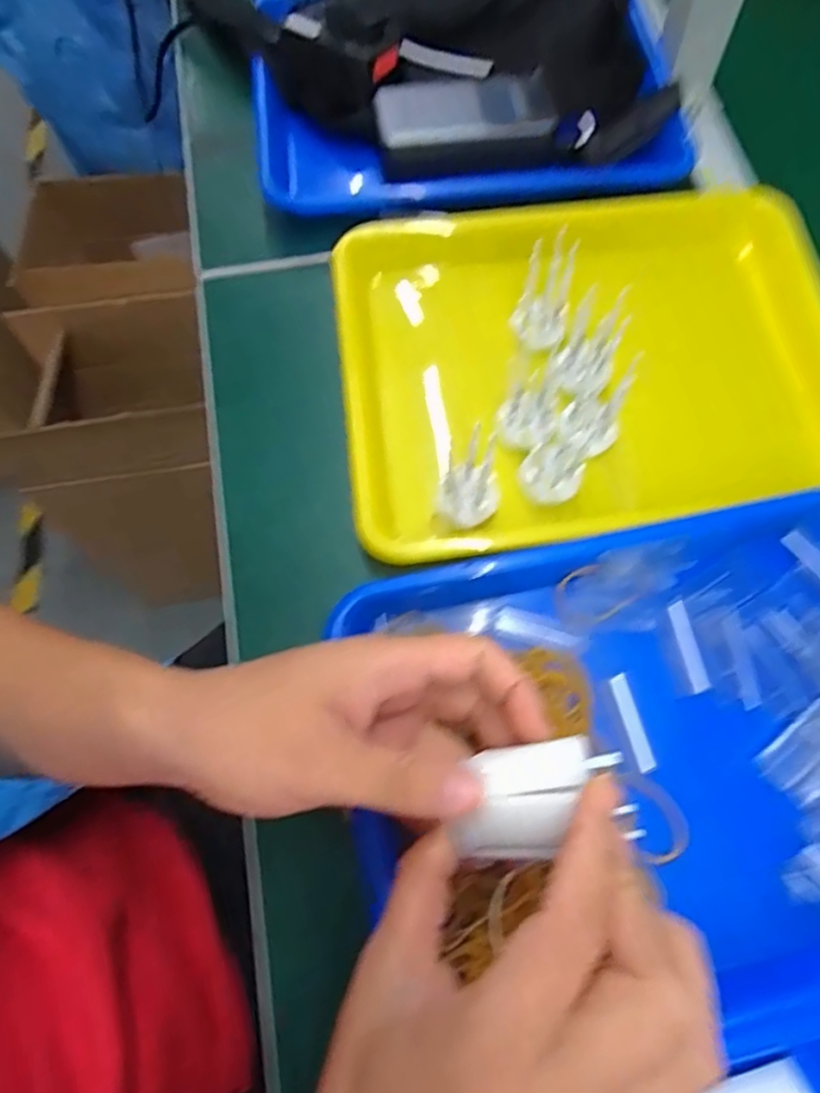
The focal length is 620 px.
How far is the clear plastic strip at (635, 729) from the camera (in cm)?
35.4
